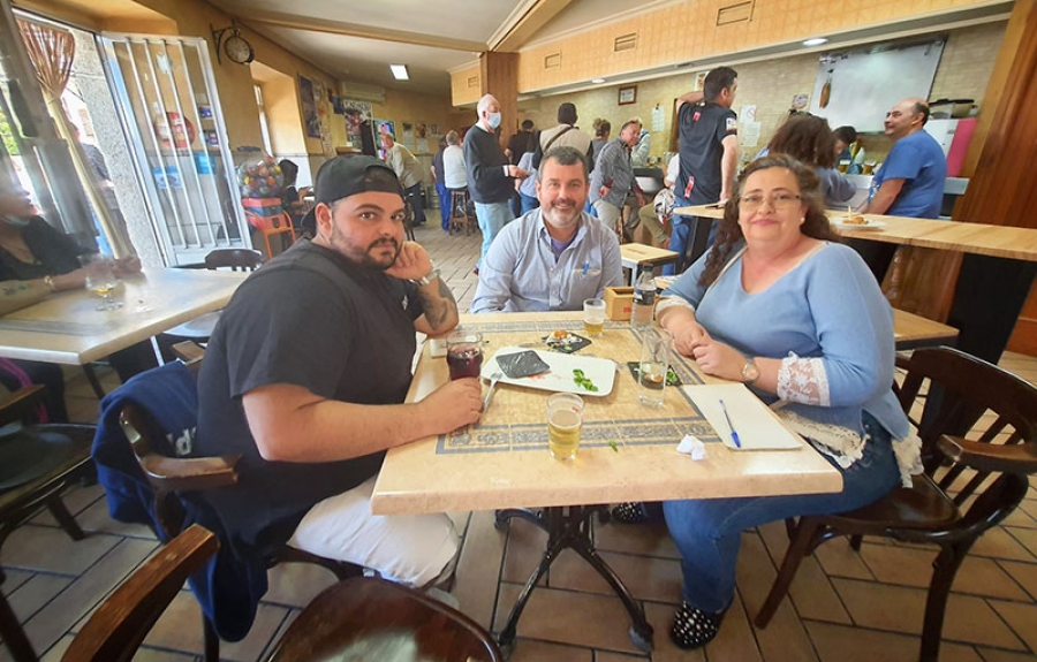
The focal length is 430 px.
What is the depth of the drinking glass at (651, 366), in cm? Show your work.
Edges: (658, 327), (648, 406)
Physical size ≈ 20.7 cm
Apparent size = √((658 - 648)² + (406 - 327)²) = 80 px
Distance from the camera = focal length · physical size / apparent size = 430 · 20.7 / 80 = 111.3 cm
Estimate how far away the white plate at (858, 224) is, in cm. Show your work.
Edges: (831, 220), (884, 225)
Physical size ≈ 26.8 cm
Apparent size = √((884 - 831)² + (225 - 220)²) = 53 px
Distance from the camera = focal length · physical size / apparent size = 430 · 26.8 / 53 = 217.4 cm
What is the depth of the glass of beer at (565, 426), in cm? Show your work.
Edges: (565, 393), (565, 460)
Physical size ≈ 13.4 cm
Apparent size = 460 - 393 = 67 px
Distance from the camera = focal length · physical size / apparent size = 430 · 13.4 / 67 = 86.0 cm
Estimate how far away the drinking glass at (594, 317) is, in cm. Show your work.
Edges: (594, 298), (594, 336)
Physical size ≈ 12.6 cm
Apparent size = 336 - 298 = 38 px
Distance from the camera = focal length · physical size / apparent size = 430 · 12.6 / 38 = 142.6 cm
